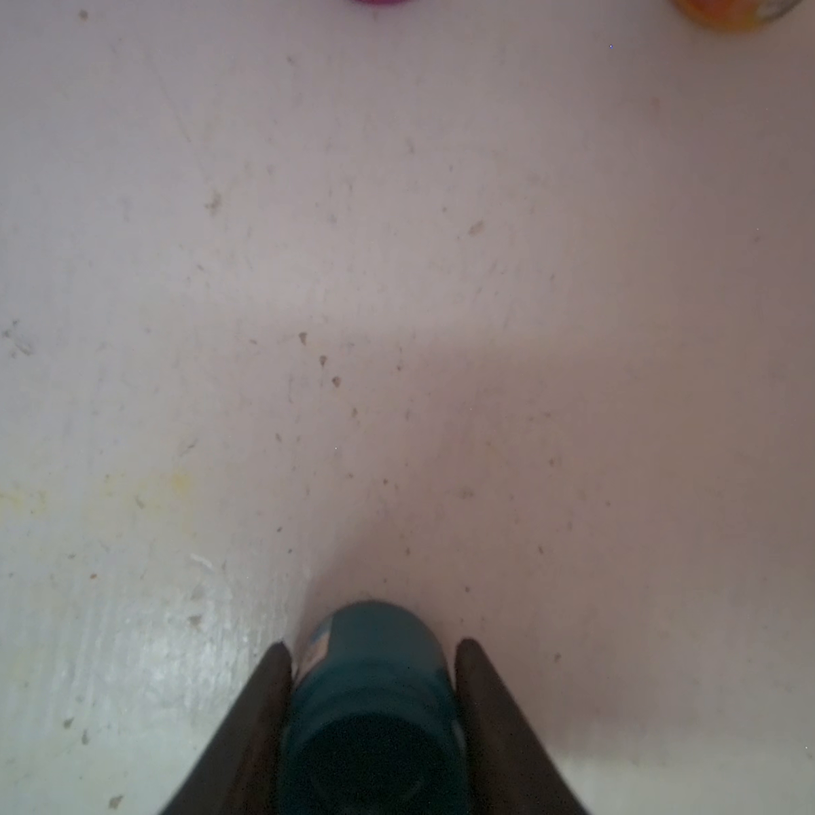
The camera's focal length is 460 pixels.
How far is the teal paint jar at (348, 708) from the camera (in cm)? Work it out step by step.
True size ≈ 2.8 cm
Endpoints: (289, 708), (457, 708)
Apparent size = 457 − 289 = 168 px
Distance = focal length × true size / apparent size = 460 × 2.8 / 168 = 7.7 cm
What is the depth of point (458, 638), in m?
0.101
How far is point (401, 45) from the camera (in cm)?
9.3
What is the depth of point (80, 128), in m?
0.094
